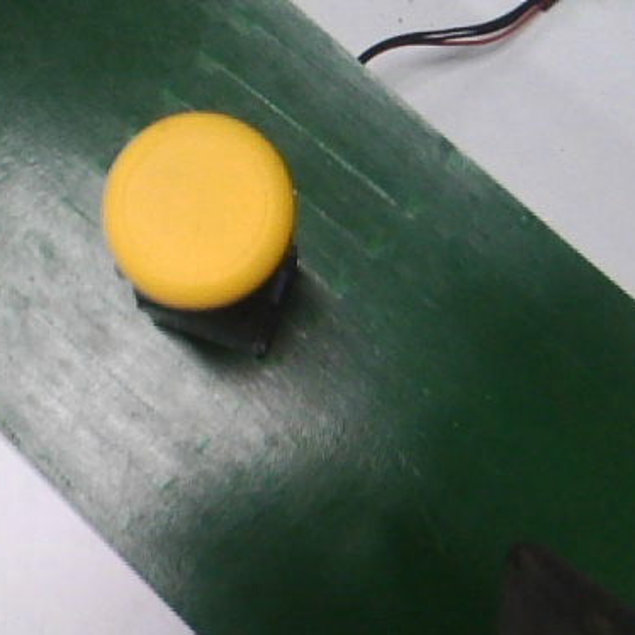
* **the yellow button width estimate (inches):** 1.4
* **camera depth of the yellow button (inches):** 6.3
